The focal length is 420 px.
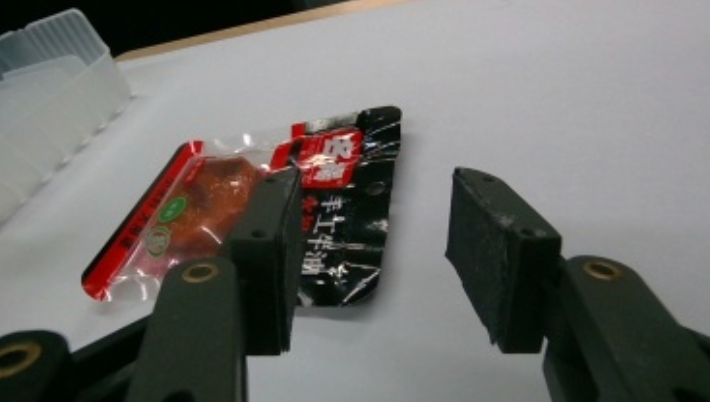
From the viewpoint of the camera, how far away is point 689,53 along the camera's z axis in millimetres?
199

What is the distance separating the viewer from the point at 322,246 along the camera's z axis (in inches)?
6.98

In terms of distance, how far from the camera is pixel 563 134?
0.19 meters

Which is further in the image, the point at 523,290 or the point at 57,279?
the point at 57,279

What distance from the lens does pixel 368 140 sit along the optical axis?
217mm

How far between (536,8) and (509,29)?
3.0cm

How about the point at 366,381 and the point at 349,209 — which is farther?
the point at 349,209

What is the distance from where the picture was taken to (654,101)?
185mm

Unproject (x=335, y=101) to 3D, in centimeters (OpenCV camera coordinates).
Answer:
(-1.3, -6.8, 28.6)

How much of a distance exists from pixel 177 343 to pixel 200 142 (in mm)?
242

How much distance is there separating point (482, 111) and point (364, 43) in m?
0.15

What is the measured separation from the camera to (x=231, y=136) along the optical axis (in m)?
0.29

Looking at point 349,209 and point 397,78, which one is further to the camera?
point 397,78

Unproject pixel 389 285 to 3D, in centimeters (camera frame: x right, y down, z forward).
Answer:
(1.4, 3.3, 16.6)

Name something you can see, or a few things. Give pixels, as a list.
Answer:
- packet (235, 209)

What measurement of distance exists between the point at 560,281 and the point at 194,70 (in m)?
0.44

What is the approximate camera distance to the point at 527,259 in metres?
0.07

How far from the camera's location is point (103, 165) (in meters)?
0.34
